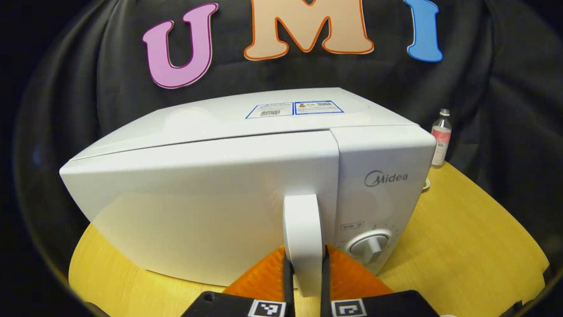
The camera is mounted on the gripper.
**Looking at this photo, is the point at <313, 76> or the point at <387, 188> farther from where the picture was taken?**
The point at <313, 76> is the farther one.

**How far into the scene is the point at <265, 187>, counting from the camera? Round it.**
12 cm or so.

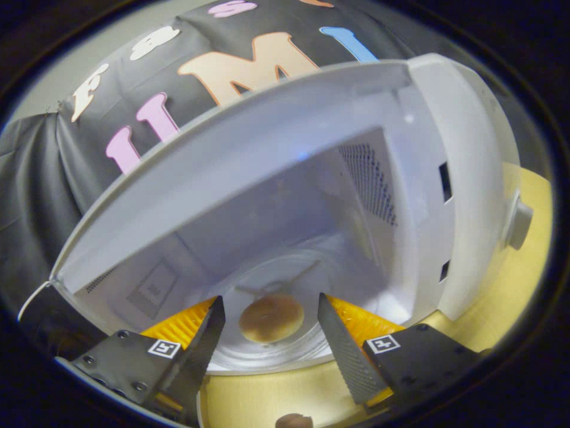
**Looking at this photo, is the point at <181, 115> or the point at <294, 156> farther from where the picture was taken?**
The point at <181, 115> is the farther one.

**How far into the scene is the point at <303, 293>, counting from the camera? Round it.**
23 cm or so.

